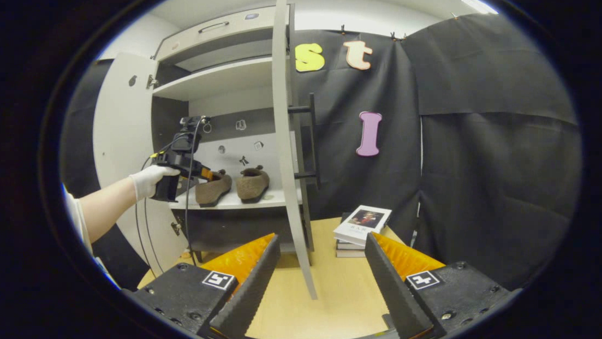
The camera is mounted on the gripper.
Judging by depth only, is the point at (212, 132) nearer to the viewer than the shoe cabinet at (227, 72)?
No

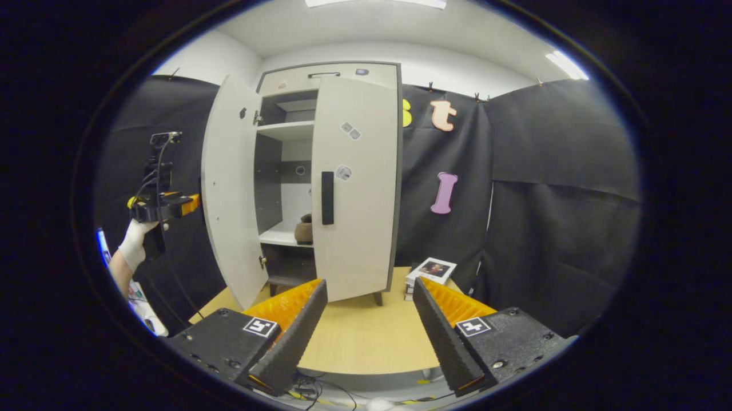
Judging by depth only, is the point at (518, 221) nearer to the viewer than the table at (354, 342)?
No

